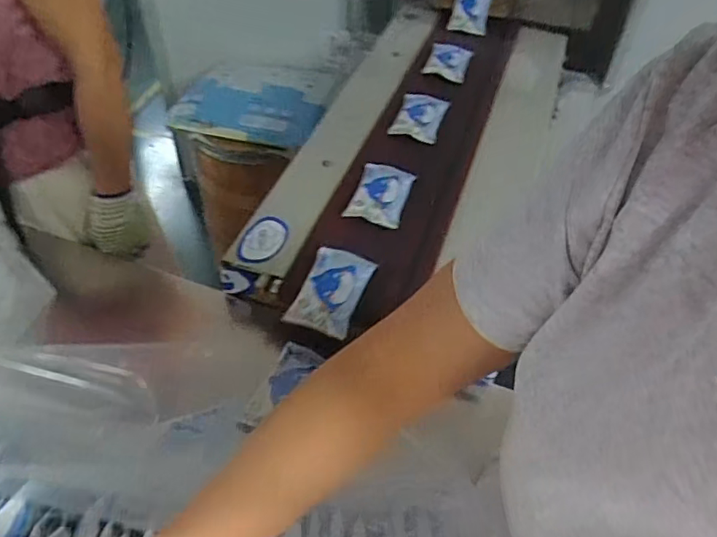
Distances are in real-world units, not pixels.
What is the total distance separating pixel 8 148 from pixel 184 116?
0.73 metres

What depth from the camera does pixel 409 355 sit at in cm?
37.5

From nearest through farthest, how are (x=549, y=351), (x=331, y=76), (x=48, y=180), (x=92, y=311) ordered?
(x=549, y=351) → (x=48, y=180) → (x=92, y=311) → (x=331, y=76)

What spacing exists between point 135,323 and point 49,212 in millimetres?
374

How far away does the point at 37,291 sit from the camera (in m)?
0.87

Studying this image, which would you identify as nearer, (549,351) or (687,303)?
(687,303)

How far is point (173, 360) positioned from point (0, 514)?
0.96 metres

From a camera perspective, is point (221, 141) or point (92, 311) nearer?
point (92, 311)

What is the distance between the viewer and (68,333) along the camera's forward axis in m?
1.14

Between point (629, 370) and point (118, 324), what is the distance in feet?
3.75

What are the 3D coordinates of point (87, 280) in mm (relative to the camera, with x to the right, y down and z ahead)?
(-514, 23, 1061)

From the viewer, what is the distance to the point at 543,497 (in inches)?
10.15

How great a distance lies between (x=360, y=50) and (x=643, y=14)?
2.670 ft

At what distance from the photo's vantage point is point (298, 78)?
1583mm

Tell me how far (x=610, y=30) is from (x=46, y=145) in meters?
1.31

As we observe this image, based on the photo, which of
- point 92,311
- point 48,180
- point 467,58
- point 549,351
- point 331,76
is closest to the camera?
point 549,351

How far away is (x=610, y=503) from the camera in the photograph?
22.9 centimetres

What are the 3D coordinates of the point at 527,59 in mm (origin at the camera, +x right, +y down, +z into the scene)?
(438, -544, 1452)

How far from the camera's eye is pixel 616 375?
0.24 metres

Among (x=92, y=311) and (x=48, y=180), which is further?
(x=92, y=311)

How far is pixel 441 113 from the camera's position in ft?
3.70

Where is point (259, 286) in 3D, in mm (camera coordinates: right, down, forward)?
(-150, 27, 843)

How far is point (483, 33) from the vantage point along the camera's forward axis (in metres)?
1.45
